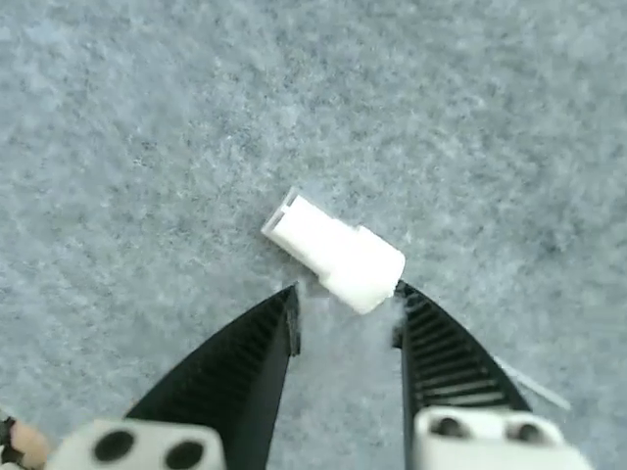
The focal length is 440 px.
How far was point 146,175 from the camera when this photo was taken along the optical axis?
5.50 inches

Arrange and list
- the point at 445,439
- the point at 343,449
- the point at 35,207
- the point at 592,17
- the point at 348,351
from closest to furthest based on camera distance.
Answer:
the point at 445,439 → the point at 592,17 → the point at 35,207 → the point at 348,351 → the point at 343,449

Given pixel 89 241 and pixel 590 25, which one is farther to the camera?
pixel 89 241

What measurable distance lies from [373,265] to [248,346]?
0.049m

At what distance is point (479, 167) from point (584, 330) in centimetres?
7.7

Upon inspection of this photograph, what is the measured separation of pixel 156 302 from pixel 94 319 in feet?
0.082

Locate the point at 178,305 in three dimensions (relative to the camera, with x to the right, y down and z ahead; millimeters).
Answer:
(-49, 25, 160)

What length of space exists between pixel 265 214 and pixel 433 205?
5.4 cm

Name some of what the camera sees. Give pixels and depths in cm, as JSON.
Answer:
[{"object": "carpet", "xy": [148, 117], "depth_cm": 13.2}]

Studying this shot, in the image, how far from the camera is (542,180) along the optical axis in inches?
5.42

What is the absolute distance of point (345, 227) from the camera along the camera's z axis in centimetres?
14.3

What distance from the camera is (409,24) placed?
0.394ft

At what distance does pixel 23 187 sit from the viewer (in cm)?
14.2

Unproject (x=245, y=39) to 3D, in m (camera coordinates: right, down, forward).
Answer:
(-0.019, -0.054, 0.123)

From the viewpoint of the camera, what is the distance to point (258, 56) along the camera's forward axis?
12.4 cm

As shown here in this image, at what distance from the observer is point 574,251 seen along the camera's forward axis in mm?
148

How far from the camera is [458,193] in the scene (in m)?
0.140

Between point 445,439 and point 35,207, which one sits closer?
point 445,439
